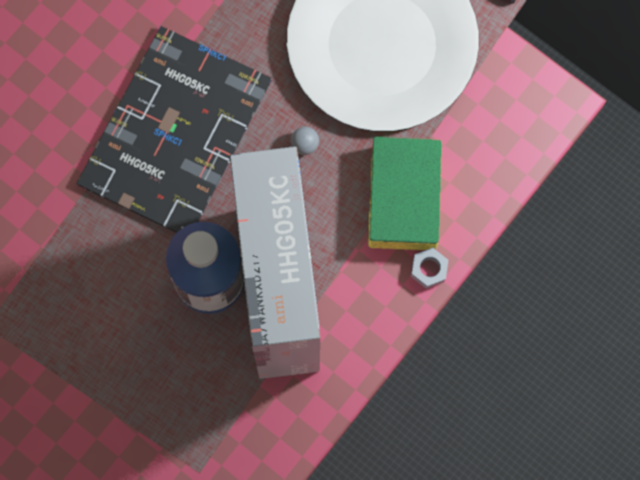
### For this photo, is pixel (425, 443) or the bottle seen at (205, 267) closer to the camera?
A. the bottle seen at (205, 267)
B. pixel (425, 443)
A.

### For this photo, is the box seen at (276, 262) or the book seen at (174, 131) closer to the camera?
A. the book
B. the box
B.

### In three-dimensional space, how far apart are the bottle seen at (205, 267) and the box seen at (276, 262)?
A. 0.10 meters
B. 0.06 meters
A.

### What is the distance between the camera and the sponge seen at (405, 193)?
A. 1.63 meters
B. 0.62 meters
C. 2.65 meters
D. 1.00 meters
A.

